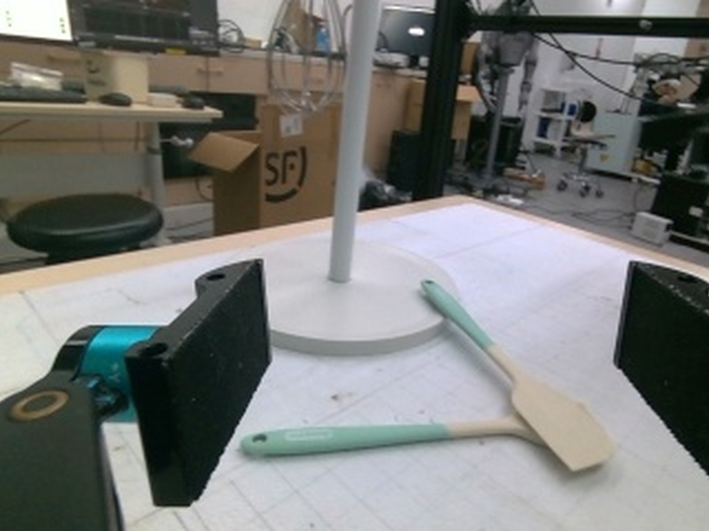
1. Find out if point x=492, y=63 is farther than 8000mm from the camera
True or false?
false
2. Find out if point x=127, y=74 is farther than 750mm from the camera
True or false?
true
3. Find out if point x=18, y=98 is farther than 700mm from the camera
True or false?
true
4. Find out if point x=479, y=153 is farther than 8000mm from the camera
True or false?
false
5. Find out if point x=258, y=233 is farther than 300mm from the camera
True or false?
true
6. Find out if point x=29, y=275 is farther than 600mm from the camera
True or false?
false
